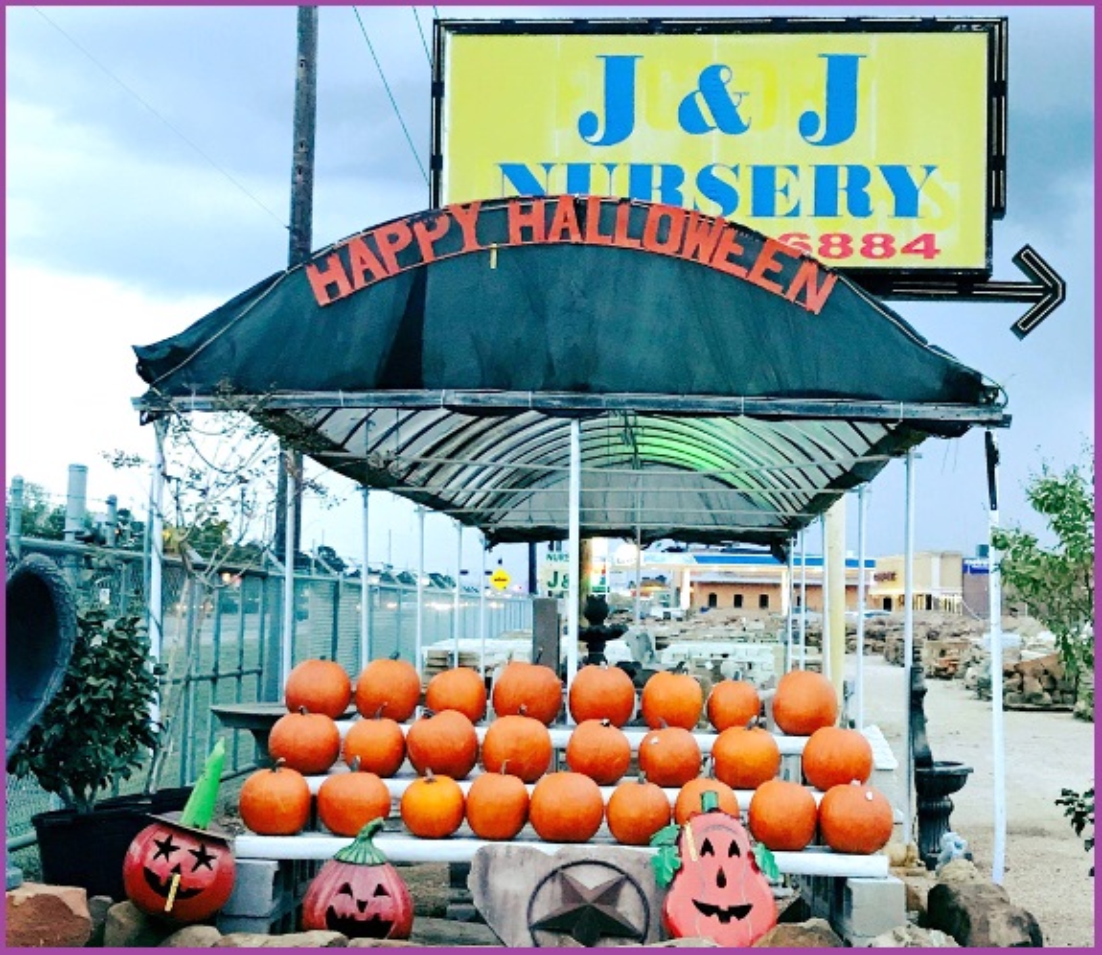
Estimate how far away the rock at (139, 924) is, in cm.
587.5
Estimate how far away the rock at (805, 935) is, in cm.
561.5
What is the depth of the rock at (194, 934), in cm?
573.8
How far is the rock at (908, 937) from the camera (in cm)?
564.5
